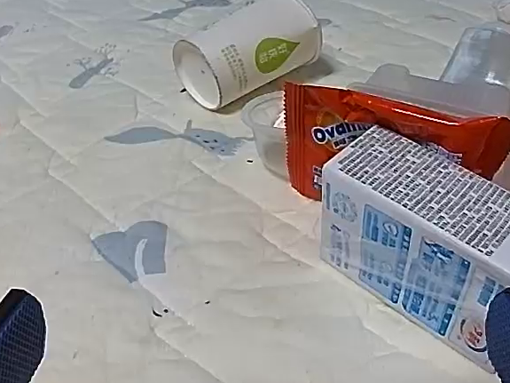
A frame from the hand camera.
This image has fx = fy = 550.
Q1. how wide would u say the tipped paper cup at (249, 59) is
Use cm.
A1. Roughly 5.4 cm

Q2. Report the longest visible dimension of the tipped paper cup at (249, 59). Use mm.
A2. Roughly 106 mm

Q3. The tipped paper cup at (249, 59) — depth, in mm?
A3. Roughly 353 mm

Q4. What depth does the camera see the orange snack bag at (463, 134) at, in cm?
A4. Roughly 22.7 cm

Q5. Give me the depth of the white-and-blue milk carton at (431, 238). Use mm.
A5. Roughly 203 mm

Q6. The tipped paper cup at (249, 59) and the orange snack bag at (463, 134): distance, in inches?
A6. Roughly 6.5 in

